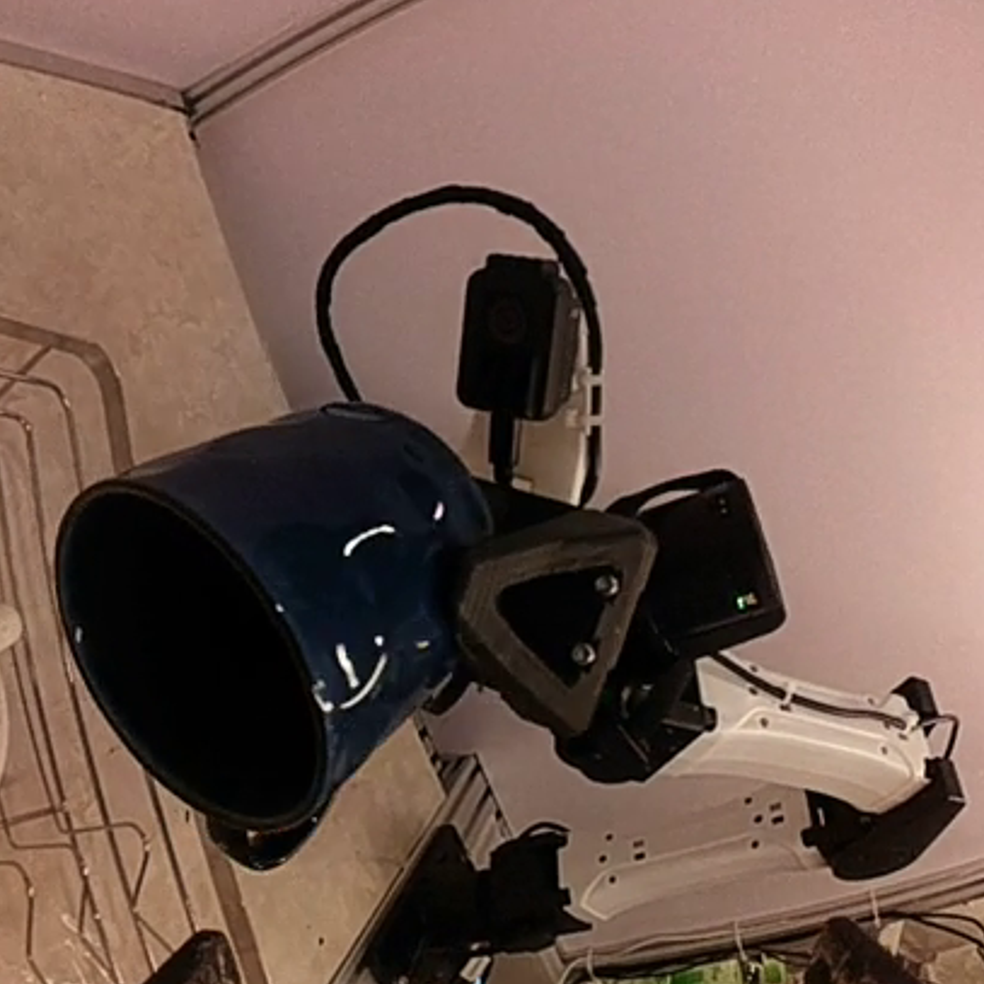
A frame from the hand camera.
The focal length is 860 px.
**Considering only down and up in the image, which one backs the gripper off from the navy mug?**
Down.

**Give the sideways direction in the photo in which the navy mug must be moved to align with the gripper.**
Right.

